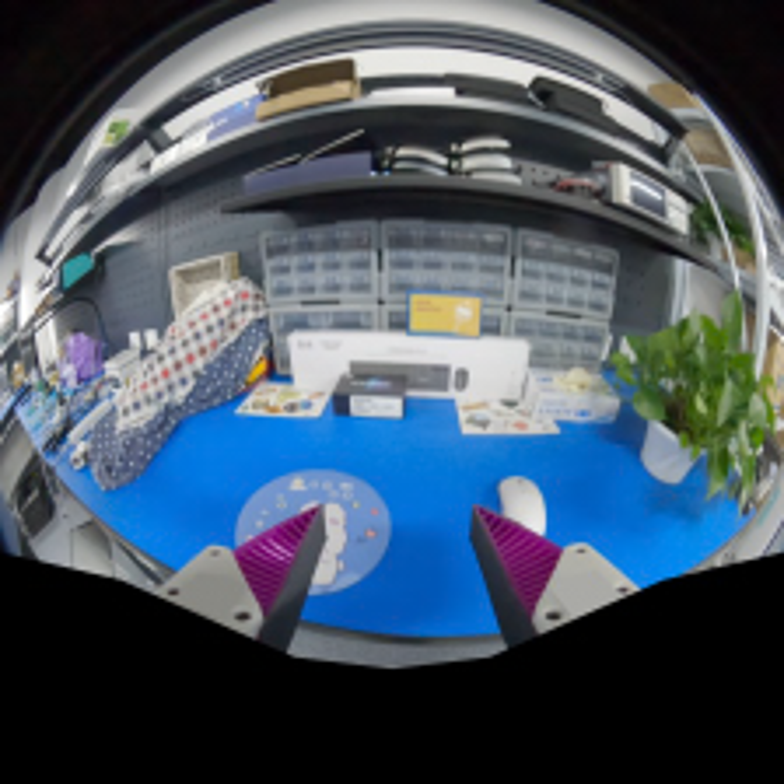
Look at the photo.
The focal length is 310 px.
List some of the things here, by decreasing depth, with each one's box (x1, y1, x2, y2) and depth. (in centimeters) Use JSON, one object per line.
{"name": "beige basket", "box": [168, 252, 238, 318], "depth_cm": 82.1}
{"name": "sticker sheet", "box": [238, 385, 329, 416], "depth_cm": 67.8}
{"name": "cardboard box", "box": [287, 329, 528, 399], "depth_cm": 64.5}
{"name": "clear plastic drawer cabinet", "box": [259, 220, 378, 304], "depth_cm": 63.1}
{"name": "clear plastic drawer cabinet", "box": [382, 220, 511, 308], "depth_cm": 60.2}
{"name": "sticker sheet", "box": [455, 399, 560, 438], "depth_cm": 59.9}
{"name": "small black box", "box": [332, 374, 406, 420], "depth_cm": 59.7}
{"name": "yellow card", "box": [410, 294, 483, 336], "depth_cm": 59.5}
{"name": "cardboard box", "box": [525, 371, 620, 424], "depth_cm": 56.3}
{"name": "checkered fabric bag", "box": [116, 276, 266, 430], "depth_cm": 55.2}
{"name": "round mouse pad", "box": [234, 469, 392, 595], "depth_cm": 37.1}
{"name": "white computer mouse", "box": [497, 476, 546, 536], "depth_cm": 36.2}

